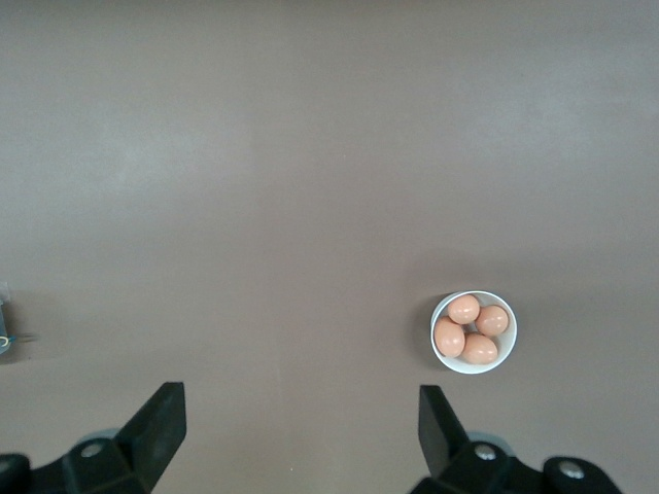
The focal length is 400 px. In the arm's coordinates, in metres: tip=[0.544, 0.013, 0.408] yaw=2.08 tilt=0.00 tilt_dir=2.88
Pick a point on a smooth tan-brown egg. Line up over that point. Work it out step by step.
Smooth tan-brown egg: pixel (479, 350)
Where the gripper would land: (320, 258)
Error right in the image ≈ 0.216 m
Error up in the image ≈ -0.123 m
Image right, in the arm's axes = (cos(yaw), sin(yaw)) = (cos(2.08), sin(2.08)) = (-0.487, 0.873)
Image up, in the arm's axes = (-sin(yaw), cos(yaw)) = (-0.873, -0.487)
Move = error right × image right + error up × image up = 0.216 × (-0.487, 0.873) + (-0.123) × (-0.873, -0.487) = (0.002, 0.248) m
New position = tip + move = (0.544, 0.013) + (0.002, 0.248) = (0.546, 0.261) m
Length of the move = √(0.002² + 0.248²) = 0.248 m
Lined up already (within 0.02 m)? 0.248 ≥ 0.02, so no
